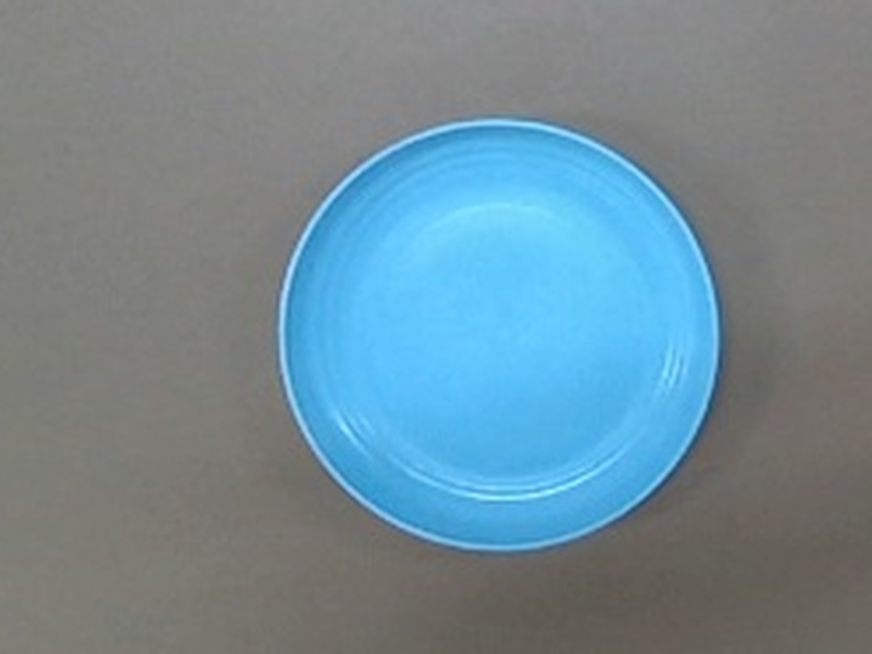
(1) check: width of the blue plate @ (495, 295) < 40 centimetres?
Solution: Yes
